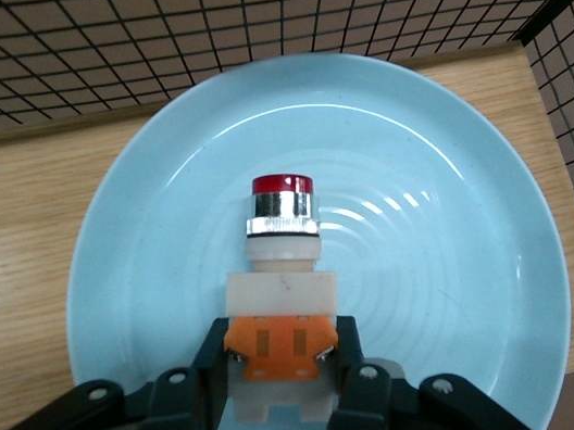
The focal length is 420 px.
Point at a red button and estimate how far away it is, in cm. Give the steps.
Pixel: (272, 182)
Endpoints: (252, 184), (312, 183)
Span in the image = sqrt((312 - 252)^2 + (184 - 183)^2) = 60 px
Physical span: about 2.3 cm
Distance = focal length * physical span / span in the image = 420 * 2.3 / 60 = 16.1 cm
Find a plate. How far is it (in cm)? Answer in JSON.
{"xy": [441, 245], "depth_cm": 18.7}
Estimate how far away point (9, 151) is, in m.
0.198
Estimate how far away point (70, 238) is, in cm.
19.3
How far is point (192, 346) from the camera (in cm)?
17.3
